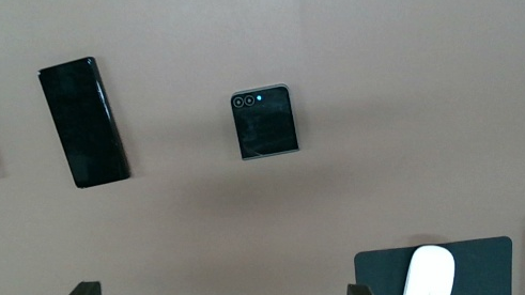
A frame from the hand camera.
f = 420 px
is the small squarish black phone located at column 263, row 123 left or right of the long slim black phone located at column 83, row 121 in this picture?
Right.
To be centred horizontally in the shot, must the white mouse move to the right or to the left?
Left.
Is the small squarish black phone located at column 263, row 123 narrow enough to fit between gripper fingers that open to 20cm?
Yes.
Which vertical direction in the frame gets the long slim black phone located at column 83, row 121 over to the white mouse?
Down.
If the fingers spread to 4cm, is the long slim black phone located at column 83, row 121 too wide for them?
Yes.
